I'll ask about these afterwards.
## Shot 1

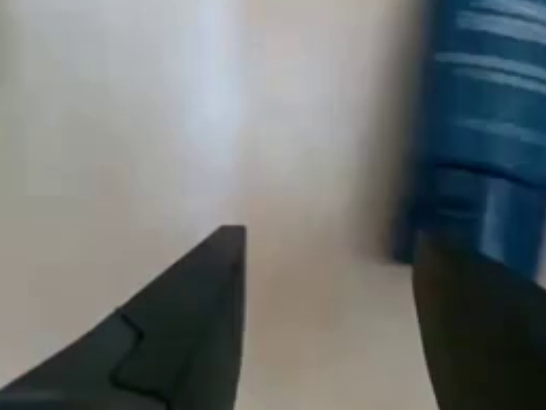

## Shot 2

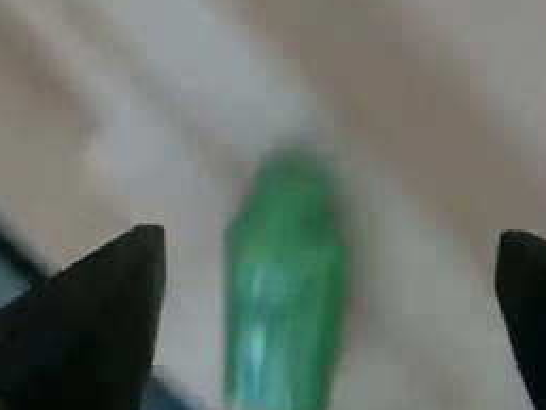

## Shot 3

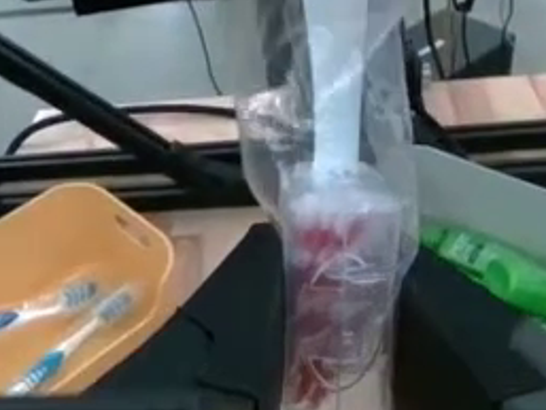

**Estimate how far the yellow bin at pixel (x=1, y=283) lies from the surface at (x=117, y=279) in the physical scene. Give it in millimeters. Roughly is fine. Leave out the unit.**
87

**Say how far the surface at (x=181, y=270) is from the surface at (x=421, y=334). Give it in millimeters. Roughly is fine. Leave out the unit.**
501

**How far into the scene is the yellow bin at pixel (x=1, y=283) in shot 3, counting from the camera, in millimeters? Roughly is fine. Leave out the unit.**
524

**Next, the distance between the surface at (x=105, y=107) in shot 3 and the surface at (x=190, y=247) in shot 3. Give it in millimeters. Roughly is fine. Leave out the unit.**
138

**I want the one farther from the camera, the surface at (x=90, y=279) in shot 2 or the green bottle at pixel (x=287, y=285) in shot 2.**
green bottle at pixel (x=287, y=285) in shot 2

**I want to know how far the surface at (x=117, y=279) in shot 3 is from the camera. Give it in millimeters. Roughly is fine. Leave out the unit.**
552

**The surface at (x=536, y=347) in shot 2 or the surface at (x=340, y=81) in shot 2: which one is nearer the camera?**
surface at (x=536, y=347) in shot 2

